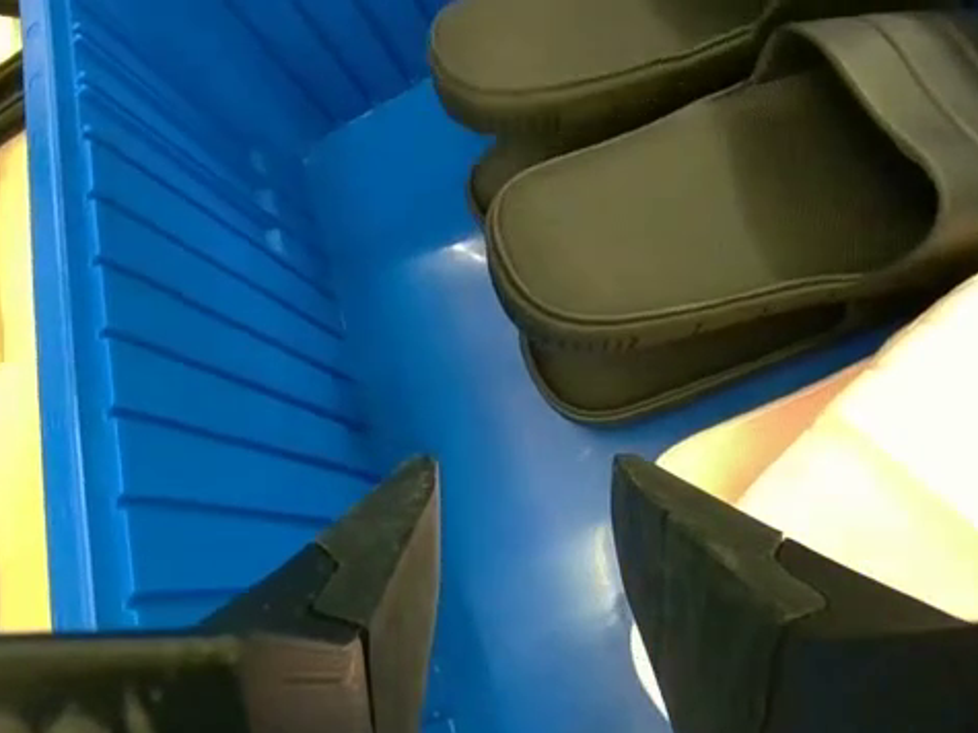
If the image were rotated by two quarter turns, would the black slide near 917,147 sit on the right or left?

Left

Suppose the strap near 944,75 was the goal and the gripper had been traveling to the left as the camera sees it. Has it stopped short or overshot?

Overshot

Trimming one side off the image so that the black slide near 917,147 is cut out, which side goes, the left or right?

Right

